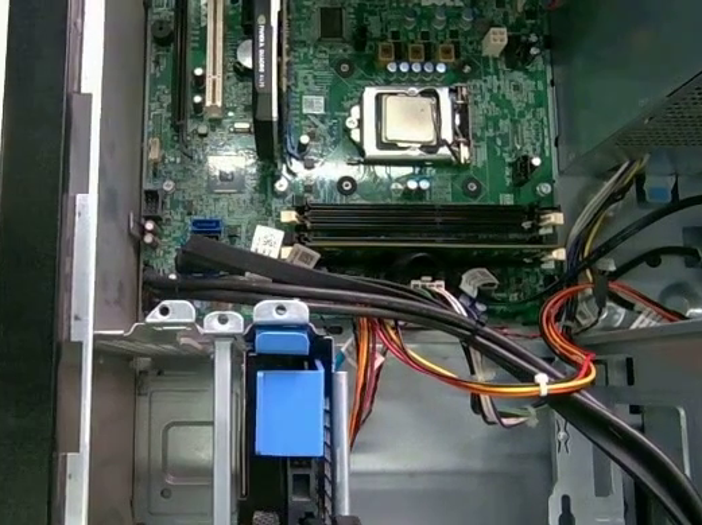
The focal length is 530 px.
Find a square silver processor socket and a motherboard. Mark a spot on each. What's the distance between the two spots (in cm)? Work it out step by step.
Square silver processor socket: pixel (408, 117), depth ≈ 31.4 cm
Motherboard: pixel (369, 131), depth ≈ 31.5 cm
Gap across the image ≈ 2.5 cm
Depth gap = 31.5 - 31.4 = 0.1 cm
Straight-line distance = √(gap across the image² + depth gap²) = √(2.5² + 0.1²) = 2.5 cm
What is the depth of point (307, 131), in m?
0.319
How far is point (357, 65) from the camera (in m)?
0.325
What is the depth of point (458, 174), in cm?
31.7
